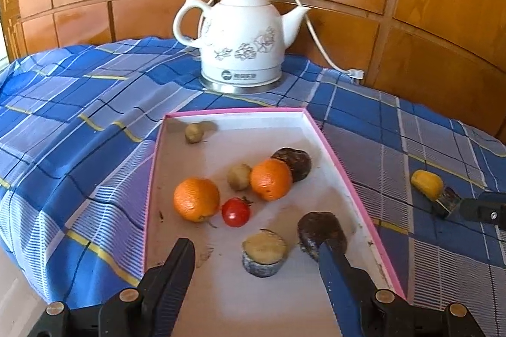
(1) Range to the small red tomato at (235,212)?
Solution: That's 224mm.
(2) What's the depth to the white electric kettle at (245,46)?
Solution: Looks like 376mm.
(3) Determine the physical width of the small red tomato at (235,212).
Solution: Close to 26mm.
